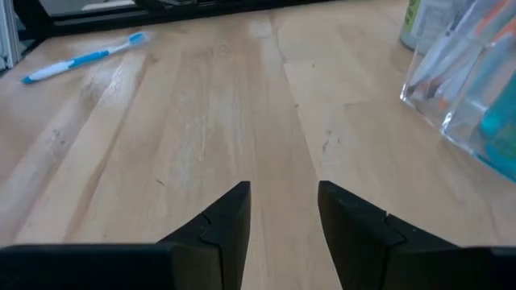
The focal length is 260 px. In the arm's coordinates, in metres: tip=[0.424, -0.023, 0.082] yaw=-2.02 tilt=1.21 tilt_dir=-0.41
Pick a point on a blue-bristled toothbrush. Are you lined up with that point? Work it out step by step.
Blue-bristled toothbrush: at (140, 37)
Where the gripper would land, going straight down: (289, 272)
Offset right in the image: about -0.218 m
Offset up in the image: about 0.386 m
Image right, in the arm's axes = (cos(yaw), sin(yaw)) = (cos(-2.02), sin(-2.02)) = (-0.434, -0.901)
Image up, in the arm's axes = (-sin(yaw), cos(yaw)) = (0.901, -0.434)
Move = offset right * image right + offset up * image up = -0.218 * (-0.434, -0.901) + 0.386 * (0.901, -0.434) = (0.442, 0.029) m
New position = tip + move = (0.424, -0.023) + (0.442, 0.029) = (0.866, 0.006) m
Length of the move = sqrt(0.442^2 + 0.029^2) = 0.443 m
Lined up (within 0.02 m)? 0.443 >= 0.02, so no
